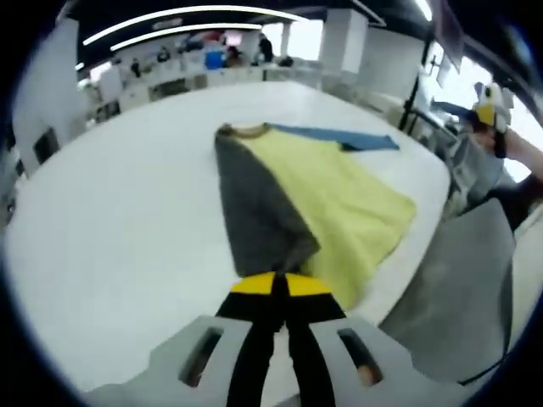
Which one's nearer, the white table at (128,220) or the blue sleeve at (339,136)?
It looks like the white table is nearer.
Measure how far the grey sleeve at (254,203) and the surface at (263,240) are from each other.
approx 5.5 cm
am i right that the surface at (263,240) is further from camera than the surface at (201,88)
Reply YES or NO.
NO
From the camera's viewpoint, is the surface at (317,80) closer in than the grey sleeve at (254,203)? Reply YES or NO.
NO
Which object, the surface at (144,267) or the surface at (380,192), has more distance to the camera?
The surface at (380,192).
